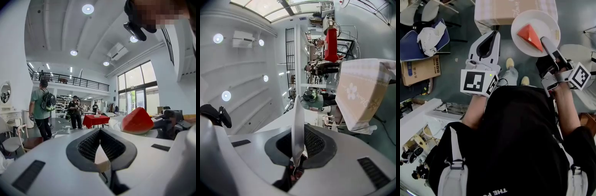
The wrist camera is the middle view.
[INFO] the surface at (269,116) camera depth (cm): 673
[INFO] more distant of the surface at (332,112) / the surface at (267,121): surface at (267,121)
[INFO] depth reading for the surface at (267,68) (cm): 538
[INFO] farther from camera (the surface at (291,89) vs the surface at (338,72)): surface at (291,89)
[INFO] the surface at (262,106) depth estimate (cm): 564
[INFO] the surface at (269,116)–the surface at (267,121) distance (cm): 64
